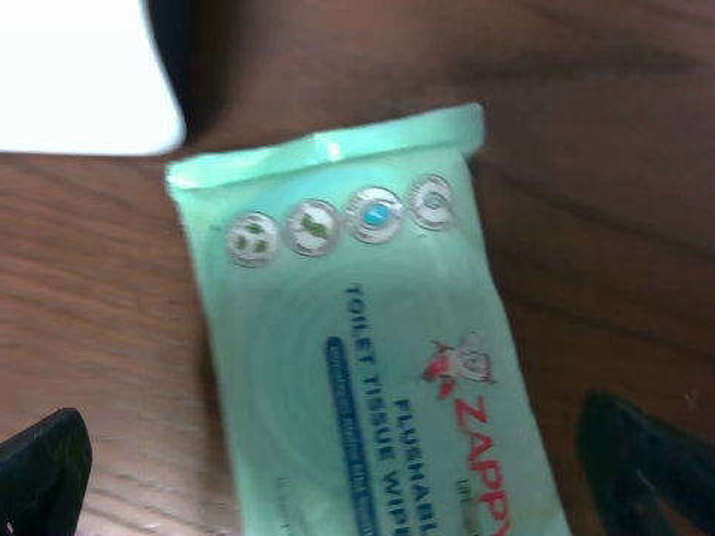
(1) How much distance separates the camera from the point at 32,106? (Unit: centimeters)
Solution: 11.3 centimeters.
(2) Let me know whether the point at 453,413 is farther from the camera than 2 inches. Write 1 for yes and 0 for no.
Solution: 1
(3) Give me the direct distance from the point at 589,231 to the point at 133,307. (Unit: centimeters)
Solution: 14.2 centimeters.
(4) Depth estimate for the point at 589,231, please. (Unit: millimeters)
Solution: 156 millimeters.
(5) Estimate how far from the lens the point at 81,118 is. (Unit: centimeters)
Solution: 11.8 centimeters.
